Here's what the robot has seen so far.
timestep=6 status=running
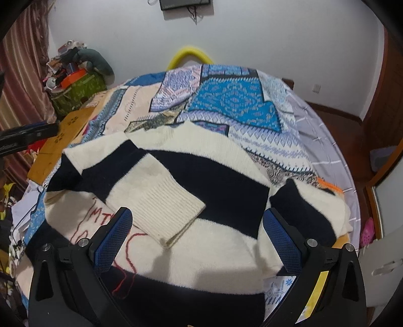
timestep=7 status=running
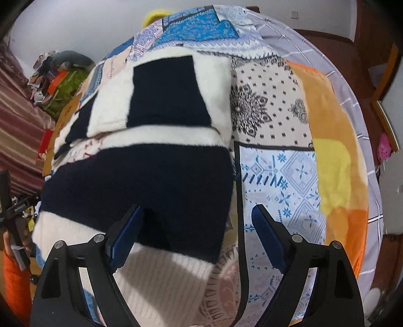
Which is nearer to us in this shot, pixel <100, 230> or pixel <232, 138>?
Pixel <100, 230>

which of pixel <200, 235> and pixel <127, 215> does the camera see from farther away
Pixel <200, 235>

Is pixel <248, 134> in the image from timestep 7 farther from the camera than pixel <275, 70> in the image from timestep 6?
No

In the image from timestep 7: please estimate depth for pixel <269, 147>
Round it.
Approx. 8 inches

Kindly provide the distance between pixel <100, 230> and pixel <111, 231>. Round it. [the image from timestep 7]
Approx. 2 inches

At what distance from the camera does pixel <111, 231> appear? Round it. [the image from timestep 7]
Approx. 3 inches

